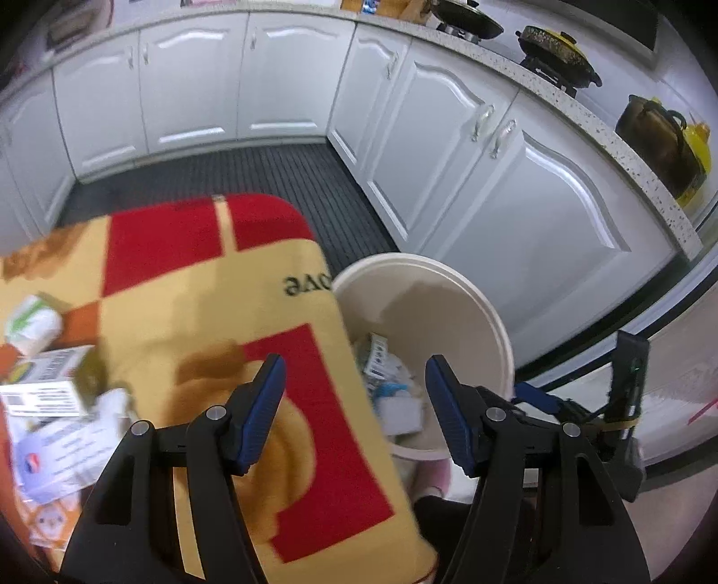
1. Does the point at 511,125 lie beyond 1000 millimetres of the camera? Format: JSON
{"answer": false}
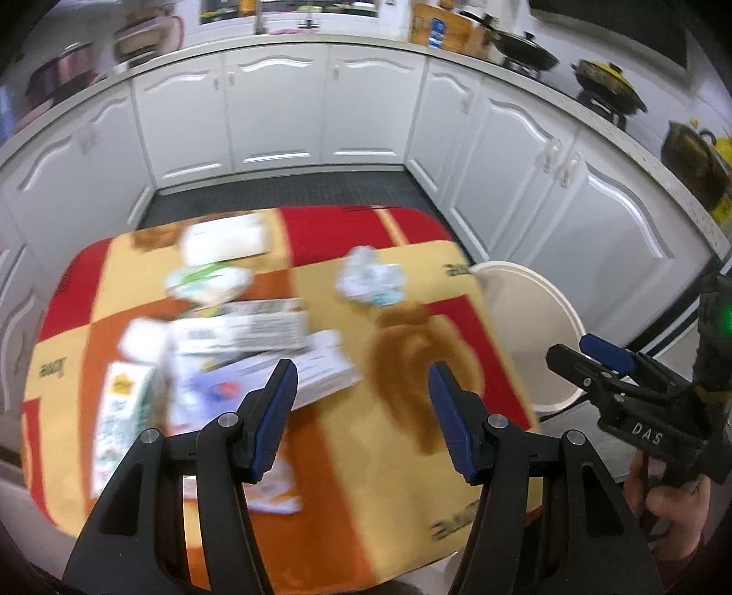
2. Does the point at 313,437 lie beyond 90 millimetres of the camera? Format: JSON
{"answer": true}
